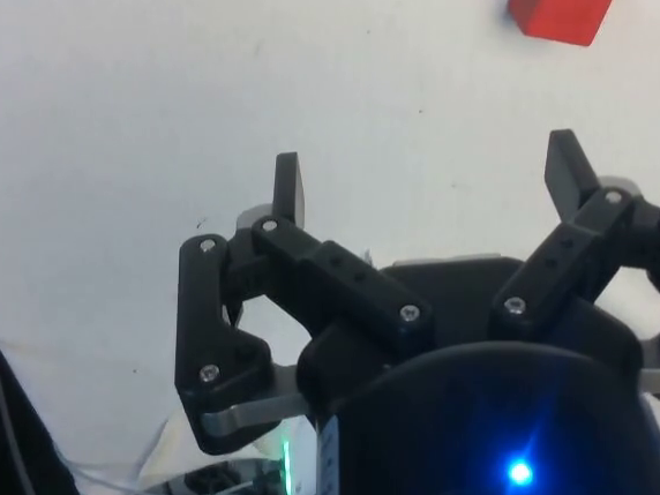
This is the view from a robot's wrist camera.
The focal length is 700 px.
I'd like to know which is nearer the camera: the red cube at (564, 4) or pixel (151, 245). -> red cube at (564, 4)
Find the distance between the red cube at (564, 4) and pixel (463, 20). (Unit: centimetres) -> 7.6
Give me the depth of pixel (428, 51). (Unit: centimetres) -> 54.0
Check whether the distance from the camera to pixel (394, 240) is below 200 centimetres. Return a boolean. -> True
